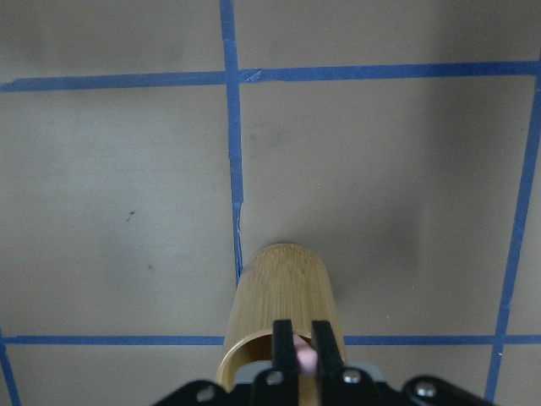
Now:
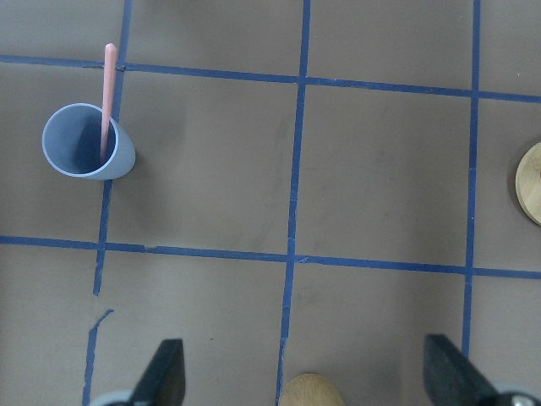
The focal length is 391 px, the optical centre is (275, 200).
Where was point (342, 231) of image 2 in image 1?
[317, 16]
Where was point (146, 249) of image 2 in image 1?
[0, 86]
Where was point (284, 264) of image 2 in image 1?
[222, 87]
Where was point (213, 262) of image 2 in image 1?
[108, 96]
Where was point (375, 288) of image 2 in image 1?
[378, 112]
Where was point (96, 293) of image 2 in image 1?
out of view
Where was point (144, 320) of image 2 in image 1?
[29, 194]
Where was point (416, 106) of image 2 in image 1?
out of view
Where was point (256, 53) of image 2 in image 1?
out of view
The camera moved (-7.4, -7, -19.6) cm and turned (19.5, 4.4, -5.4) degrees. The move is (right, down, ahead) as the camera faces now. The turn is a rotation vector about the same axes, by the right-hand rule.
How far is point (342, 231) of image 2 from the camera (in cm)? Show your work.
Same point in image 1: (317, 16)
Lens distortion: small
Without the rotation = (317, 16) rotated by (-19.5, -4.4, 5.4) degrees = (294, 164)
Shift in y = 164 - 231 = -67 px
Pixels from centre = 164 - 200 = -36 px
Depth = (focal length * move down - pixels from centre * move ahead) / shift = (391 * (-7) - (-36) * (-19.6)) / (-67) = (-2737 - 705.6) / (-67) = -3442.6 / (-67) = 51.4 cm
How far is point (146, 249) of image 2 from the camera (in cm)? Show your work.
Same point in image 1: (0, 86)
Lens distortion: small
Without the rotation = (0, 86) rotated by (-19.5, -4.4, 5.4) degrees = (-26, 193)
Shift in x = -26 - 146 = -172 px
Pixels from centre = -26 - 275 = -301 px
Depth = (focal length * move right - pixels from centre * move ahead) / shift = (391 * (-7.4) - (-301) * (-19.6)) / (-172) = (-2893.4 - 5899.6) / (-172) = -8793 / (-172) = 51.1 cm
